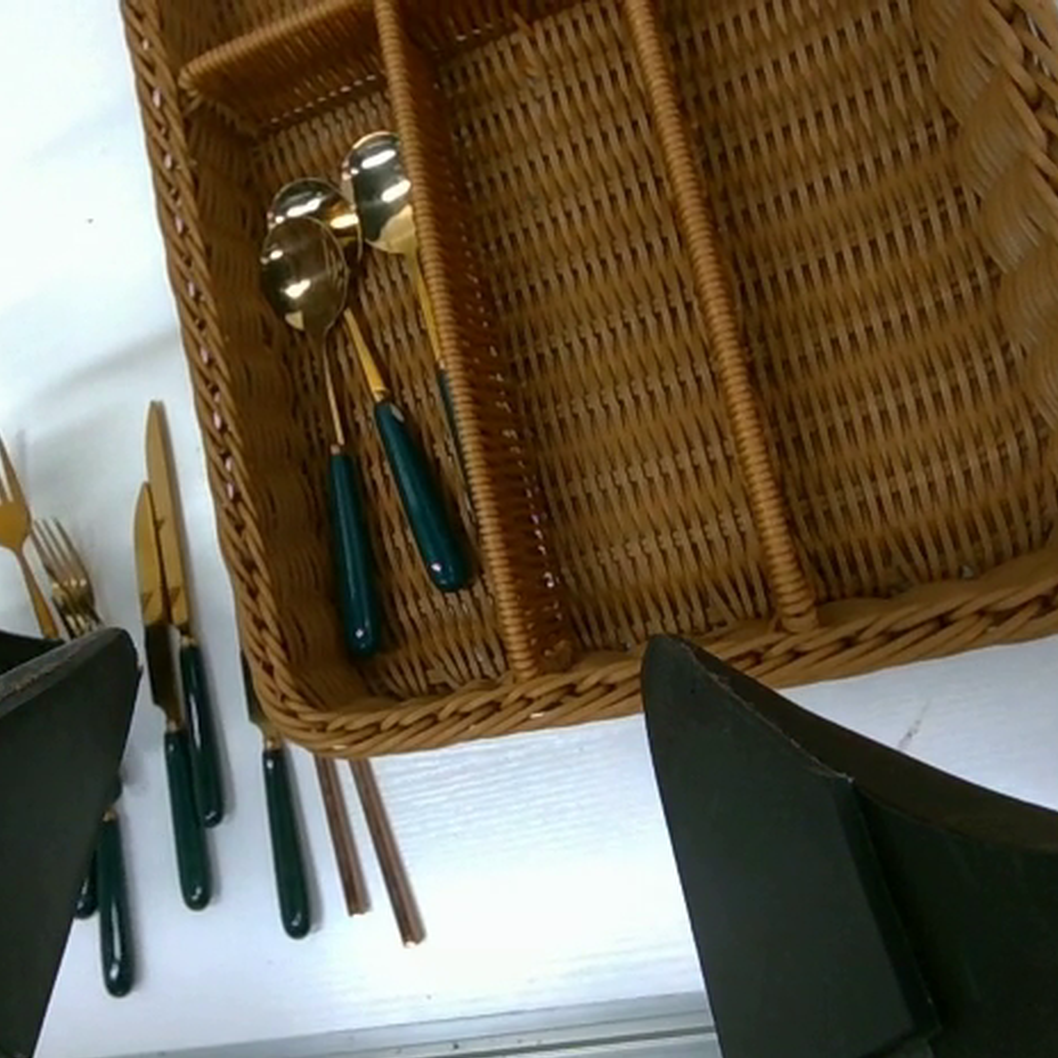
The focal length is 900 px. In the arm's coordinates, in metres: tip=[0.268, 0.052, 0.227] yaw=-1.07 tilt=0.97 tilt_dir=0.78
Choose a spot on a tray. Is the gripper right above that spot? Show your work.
Tray: pixel (1038, 573)
Spot straight below the gripper: (607, 613)
Gap right in the image ≈ 0.130 m
Gap up in the image ≈ 0.015 m
Image right, in the arm's axes = (cos(yaw), sin(yaw)) = (cos(-1.07), sin(-1.07)) = (0.480, -0.877)
Image up, in the arm's axes = (-sin(yaw), cos(yaw)) = (0.877, 0.480)
Move = gap right × image right + gap up × image up = 0.130 × (0.480, -0.877) + 0.015 × (0.877, 0.480) = (0.076, -0.107) m
Goal = tip + move = (0.268, 0.052) + (0.076, -0.107) = (0.344, -0.055) m
Length of the move = √(0.076² + (-0.107)²) = 0.131 m
Lined up (within 0.02 m)? 0.131 ≥ 0.02, so no
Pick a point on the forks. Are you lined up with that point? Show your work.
Forks: pixel (7, 509)
Spot straight below the gripper: (607, 613)
Gap right in the image ≈ -0.299 m
Gap up in the image ≈ 0.047 m
Image right, in the arm's axes = (cos(yaw), sin(yaw)) = (cos(-1.07), sin(-1.07)) = (0.480, -0.877)
Image up, in the arm's axes = (-sin(yaw), cos(yaw)) = (0.877, 0.480)
Move = gap right × image right + gap up × image up = -0.299 × (0.480, -0.877) + 0.047 × (0.877, 0.480) = (-0.102, 0.285) m
Goal = tip + move = (0.268, 0.052) + (-0.102, 0.285) = (0.166, 0.337) m
Length of the move = √((-0.102)² + 0.285²) = 0.303 m
Lined up (within 0.02 m)? 0.303 ≥ 0.02, so no
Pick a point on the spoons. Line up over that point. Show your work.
Spoons: pixel (352, 552)
Spot straight below the gripper: (607, 613)
Gap right in the image ≈ -0.100 m
Gap up in the image ≈ 0.023 m
Image right, in the arm's axes = (cos(yaw), sin(yaw)) = (cos(-1.07), sin(-1.07)) = (0.480, -0.877)
Image up, in the arm's axes = (-sin(yaw), cos(yaw)) = (0.877, 0.480)
Move = gap right × image right + gap up × image up = -0.100 × (0.480, -0.877) + 0.023 × (0.877, 0.480) = (-0.028, 0.099) m
Goal = tip + move = (0.268, 0.052) + (-0.028, 0.099) = (0.240, 0.151) m
Length of the move = √((-0.028)² + 0.099²) = 0.103 m
Lined up already (within 0.02 m)? 0.103 ≥ 0.02, so no
